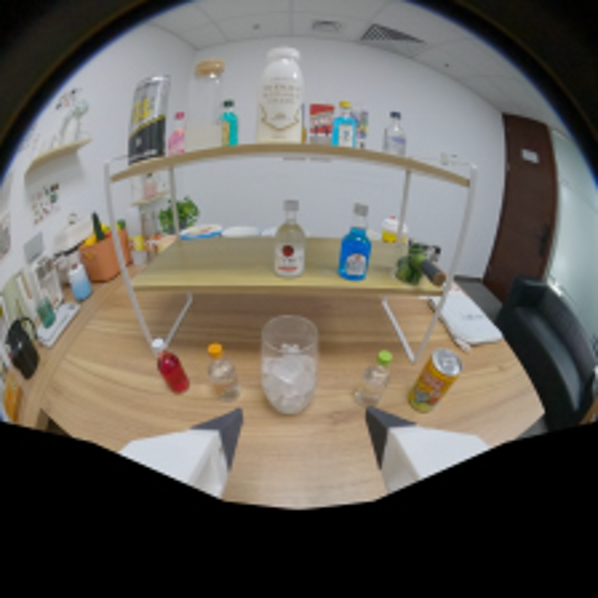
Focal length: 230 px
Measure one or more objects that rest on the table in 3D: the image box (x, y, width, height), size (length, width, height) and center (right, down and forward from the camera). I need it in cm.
- yellow beverage can: [408, 350, 54, 64], [5.0, 4.8, 9.5], [19.4, 12.8, 28.3] cm
- small red bottle: [152, 339, 38, 53], [3.5, 2.5, 9.7], [-18.6, 10.4, 29.5] cm
- glass with ice: [262, 315, 56, 99], [6.6, 6.4, 13.2], [-1.2, 9.6, 28.6] cm

